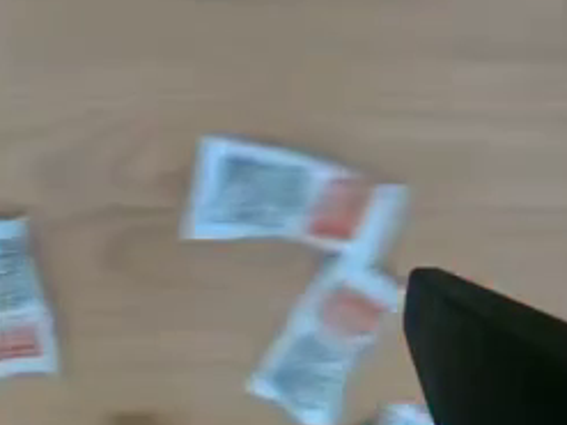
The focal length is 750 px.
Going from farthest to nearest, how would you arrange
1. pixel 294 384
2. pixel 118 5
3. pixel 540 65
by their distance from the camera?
1. pixel 294 384
2. pixel 540 65
3. pixel 118 5

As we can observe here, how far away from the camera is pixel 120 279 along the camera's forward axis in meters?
0.229

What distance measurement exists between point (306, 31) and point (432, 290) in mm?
113

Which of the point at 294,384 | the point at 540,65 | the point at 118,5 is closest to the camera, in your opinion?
the point at 118,5

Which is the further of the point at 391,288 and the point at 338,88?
the point at 391,288

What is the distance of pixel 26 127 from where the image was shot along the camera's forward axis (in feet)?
0.655

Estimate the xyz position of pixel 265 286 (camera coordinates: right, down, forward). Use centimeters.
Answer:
(-0.7, 2.3, 23.9)

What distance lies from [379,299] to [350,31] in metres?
0.089

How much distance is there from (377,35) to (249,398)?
0.424ft

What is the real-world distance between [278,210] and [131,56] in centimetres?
6.3

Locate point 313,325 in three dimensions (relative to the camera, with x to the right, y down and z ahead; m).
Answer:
(0.008, 0.036, 0.250)

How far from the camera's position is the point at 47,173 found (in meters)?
0.207

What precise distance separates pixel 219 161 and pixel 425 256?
0.243 feet

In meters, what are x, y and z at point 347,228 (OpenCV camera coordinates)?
(0.018, 0.005, 0.233)

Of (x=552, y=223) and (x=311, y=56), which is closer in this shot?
(x=311, y=56)

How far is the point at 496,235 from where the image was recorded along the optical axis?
24.5 cm

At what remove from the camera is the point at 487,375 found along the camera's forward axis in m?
0.094

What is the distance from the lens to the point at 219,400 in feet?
0.851

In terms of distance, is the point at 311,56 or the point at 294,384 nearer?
the point at 311,56

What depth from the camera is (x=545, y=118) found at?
22.8 cm

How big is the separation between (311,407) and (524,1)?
0.481ft

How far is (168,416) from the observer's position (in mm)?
259

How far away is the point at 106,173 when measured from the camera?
21.1 cm
